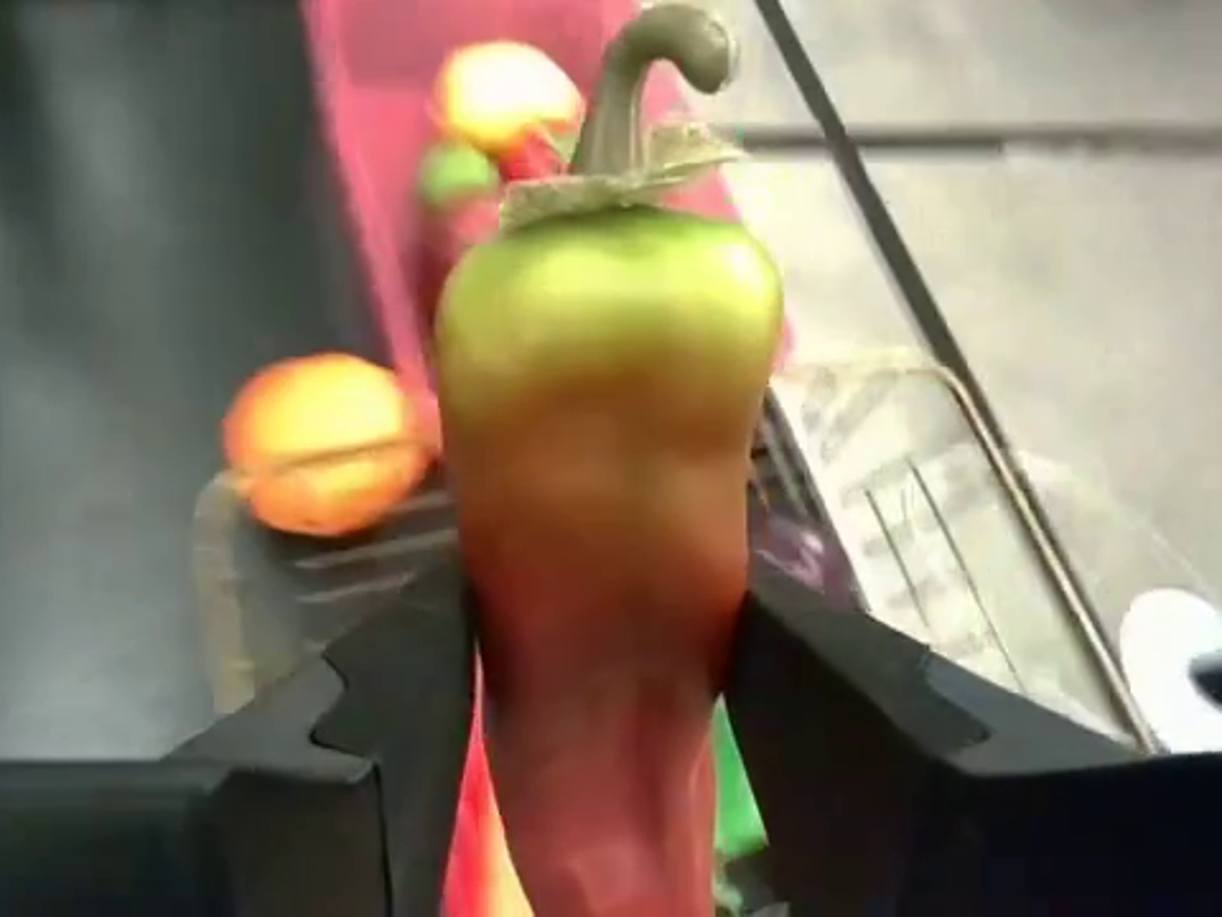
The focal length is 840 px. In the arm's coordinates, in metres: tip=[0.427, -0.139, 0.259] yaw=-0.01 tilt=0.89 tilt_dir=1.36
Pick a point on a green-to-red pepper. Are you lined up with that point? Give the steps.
Green-to-red pepper: pixel (604, 485)
Going straight down, the gripper lands at: (615, 594)
Gap right in the image ~ -0.010 m
Gap up in the image ~ 0.002 m
Image right, in the arm's axes = (cos(yaw), sin(yaw)) = (cos(-0.01), sin(-0.01)) = (1.000, -0.010)
Image up, in the arm's axes = (-sin(yaw), cos(yaw)) = (0.010, 1.000)
Move = gap right * image right + gap up * image up = -0.010 * (1.000, -0.010) + 0.002 * (0.010, 1.000) = (-0.010, 0.002) m
New position = tip + move = (0.427, -0.139) + (-0.010, 0.002) = (0.417, -0.137) m
Distance to move = sqrt((-0.010)**2 + 0.002**2) = 0.010 m
Lined up (within 0.02 m)? 0.010 < 0.02, so yes
